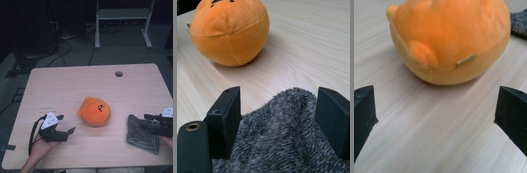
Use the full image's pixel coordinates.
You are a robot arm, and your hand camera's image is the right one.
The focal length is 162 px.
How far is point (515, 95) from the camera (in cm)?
8.2
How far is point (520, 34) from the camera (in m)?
0.301
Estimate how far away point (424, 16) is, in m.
0.151
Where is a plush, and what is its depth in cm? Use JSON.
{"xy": [450, 35], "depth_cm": 14.7}
